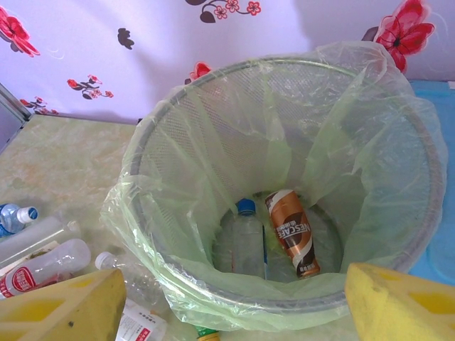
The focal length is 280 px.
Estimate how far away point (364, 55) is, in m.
0.269
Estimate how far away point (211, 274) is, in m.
0.197
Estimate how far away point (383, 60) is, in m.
0.261
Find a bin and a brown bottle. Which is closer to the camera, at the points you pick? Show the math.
Bin: at (177, 177), depth ~ 31.3 cm
Brown bottle: at (292, 231), depth ~ 43.1 cm
Comparison: 31.3 < 43.1
Answer: bin
